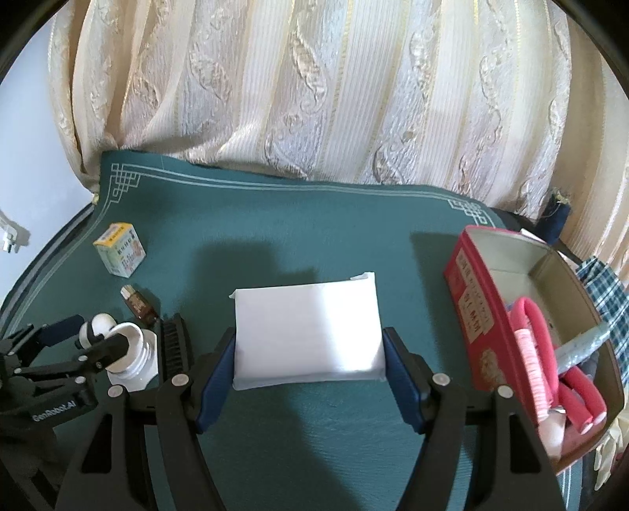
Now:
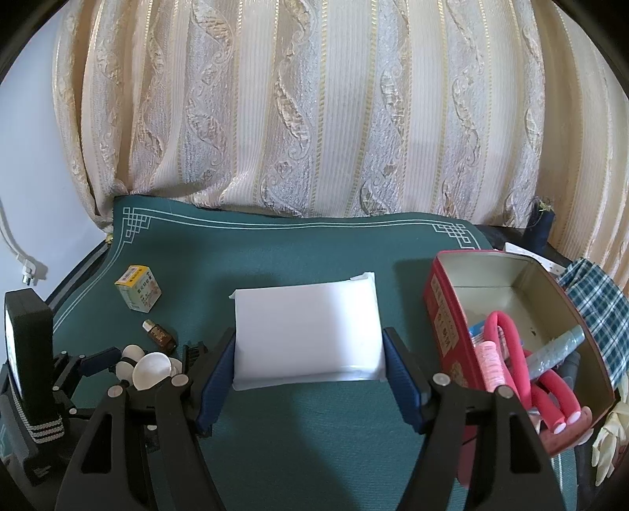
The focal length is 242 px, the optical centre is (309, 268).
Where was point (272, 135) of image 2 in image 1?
[283, 85]
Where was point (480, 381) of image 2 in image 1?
[522, 373]
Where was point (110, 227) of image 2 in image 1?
[97, 186]
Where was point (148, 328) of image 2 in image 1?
[126, 296]
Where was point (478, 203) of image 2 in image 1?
[493, 185]
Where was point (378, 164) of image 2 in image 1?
[398, 128]
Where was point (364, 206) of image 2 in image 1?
[376, 173]
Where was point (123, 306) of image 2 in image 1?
[101, 269]
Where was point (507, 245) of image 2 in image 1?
[523, 231]
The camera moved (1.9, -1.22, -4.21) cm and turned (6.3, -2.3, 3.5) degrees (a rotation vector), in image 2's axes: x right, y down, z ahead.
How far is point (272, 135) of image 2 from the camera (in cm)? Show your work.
Same point in image 1: (283, 85)
Lens distortion: too large to triangulate
Depth by eye ≈ 33.6 cm
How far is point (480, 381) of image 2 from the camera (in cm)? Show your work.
Same point in image 1: (522, 373)
Lens distortion: too large to triangulate
Depth by eye ≈ 12.1 cm
